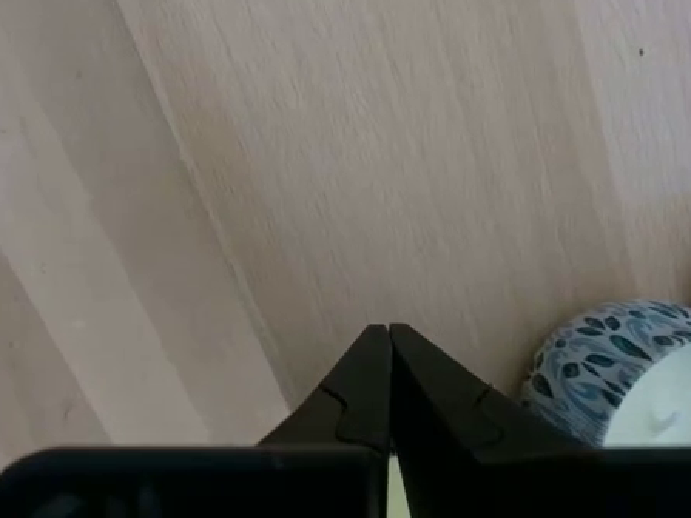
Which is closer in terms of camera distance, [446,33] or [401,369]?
[401,369]

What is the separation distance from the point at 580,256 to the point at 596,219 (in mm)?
11

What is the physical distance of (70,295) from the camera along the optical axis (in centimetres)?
24.9

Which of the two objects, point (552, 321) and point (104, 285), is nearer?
point (552, 321)

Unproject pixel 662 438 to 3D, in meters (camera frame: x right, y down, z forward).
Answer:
(0.076, 0.043, 0.121)

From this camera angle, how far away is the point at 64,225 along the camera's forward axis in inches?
9.57

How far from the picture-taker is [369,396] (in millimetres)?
71

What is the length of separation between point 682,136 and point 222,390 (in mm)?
239

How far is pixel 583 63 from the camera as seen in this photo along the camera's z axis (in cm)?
13.6

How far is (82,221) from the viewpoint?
0.245 metres

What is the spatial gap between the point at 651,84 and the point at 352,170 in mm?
91

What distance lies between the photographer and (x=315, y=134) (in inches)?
4.76

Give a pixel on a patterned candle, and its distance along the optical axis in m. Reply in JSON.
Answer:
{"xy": [651, 387], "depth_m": 0.117}

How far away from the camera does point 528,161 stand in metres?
0.137

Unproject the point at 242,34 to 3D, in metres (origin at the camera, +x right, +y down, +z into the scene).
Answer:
(-0.023, -0.051, 0.113)

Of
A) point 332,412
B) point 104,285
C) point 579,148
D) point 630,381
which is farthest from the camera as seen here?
point 104,285

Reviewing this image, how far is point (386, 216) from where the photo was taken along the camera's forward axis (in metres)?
0.129
